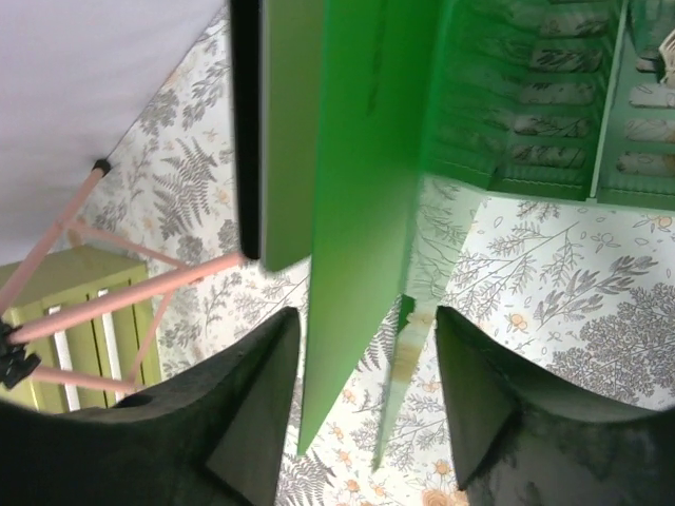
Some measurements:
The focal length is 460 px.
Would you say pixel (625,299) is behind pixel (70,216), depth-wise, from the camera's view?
no

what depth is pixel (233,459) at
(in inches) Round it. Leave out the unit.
3

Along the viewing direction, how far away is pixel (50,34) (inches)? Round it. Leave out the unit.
16

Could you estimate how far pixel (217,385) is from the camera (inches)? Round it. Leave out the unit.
3

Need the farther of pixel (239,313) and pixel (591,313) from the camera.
pixel (239,313)

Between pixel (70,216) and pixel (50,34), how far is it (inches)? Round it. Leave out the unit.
8

